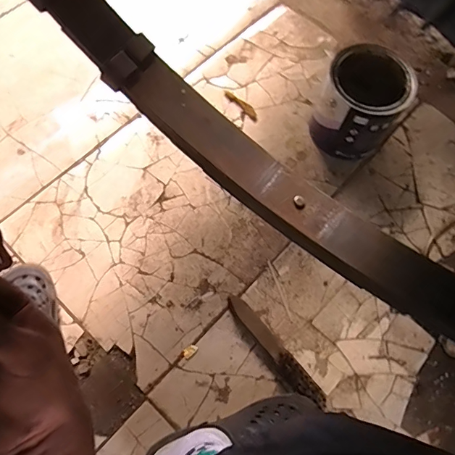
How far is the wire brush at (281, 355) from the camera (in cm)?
66.8
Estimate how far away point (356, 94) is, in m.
0.705
